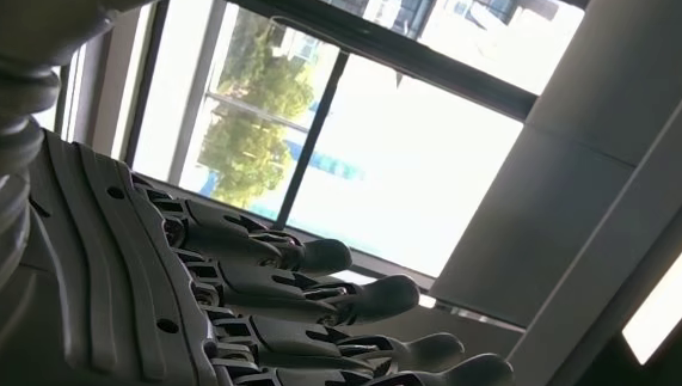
Find the depth of the point at (372, 226). 7.1 feet
how far away is the point at (438, 178) from the camera in this shot 6.7 feet
What's the distance to the point at (594, 95) from the camera position? 5.4 feet
What's the camera's distance to the point at (315, 1)? 6.1 feet
From the camera, how far is the point at (558, 257)? 6.1 feet
How far away does the point at (569, 77) sit from the point where this was shot? 5.4 feet
Tell me the distance from the viewpoint to the point at (272, 169). 7.1 feet
